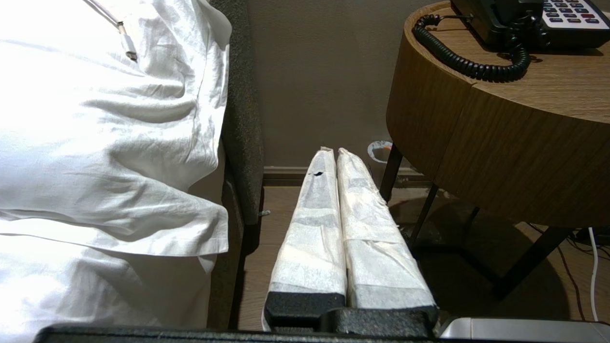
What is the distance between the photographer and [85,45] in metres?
0.301

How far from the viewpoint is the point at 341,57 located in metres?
0.745

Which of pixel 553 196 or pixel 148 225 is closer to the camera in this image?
pixel 148 225

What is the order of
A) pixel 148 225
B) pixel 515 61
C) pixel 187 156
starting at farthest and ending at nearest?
pixel 515 61
pixel 187 156
pixel 148 225

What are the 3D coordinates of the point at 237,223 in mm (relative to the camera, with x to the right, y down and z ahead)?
(-152, 117, 696)

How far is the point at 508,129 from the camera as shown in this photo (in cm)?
33.7

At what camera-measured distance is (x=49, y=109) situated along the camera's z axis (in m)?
0.241

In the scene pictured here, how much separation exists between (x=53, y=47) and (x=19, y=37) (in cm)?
2.5

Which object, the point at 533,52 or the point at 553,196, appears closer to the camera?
the point at 553,196

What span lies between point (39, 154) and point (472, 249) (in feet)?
3.113

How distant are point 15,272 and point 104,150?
0.326 feet

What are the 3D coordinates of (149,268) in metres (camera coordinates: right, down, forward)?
(-0.143, 0.089, 0.283)

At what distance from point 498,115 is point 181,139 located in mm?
338

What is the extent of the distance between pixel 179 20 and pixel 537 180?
1.537 feet

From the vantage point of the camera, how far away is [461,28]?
46.8 centimetres

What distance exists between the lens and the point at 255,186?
0.766 metres

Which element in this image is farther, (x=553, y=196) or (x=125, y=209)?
(x=553, y=196)

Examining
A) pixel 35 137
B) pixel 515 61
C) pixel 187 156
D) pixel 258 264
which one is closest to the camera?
pixel 35 137

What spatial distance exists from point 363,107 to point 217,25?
1.710 feet

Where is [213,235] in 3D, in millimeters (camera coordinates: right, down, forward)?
(-94, 66, 317)

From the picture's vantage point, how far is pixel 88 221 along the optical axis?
0.804 ft

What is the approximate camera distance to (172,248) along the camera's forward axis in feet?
0.916

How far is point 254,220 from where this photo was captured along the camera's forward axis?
0.789 m
